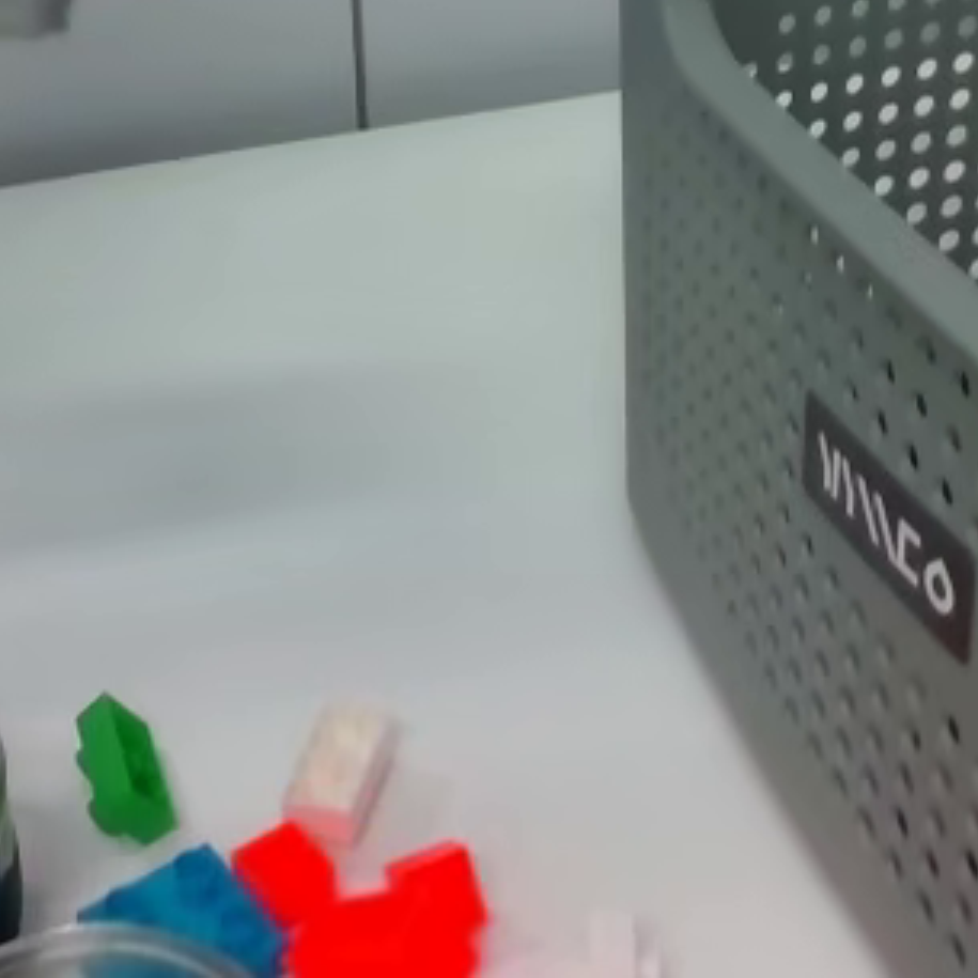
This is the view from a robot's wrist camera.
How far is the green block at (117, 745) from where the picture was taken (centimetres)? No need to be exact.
43 cm
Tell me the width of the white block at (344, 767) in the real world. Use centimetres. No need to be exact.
2 cm
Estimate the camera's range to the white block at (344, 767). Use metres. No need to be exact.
0.42 m
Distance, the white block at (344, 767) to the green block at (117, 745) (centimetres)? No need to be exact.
5 cm
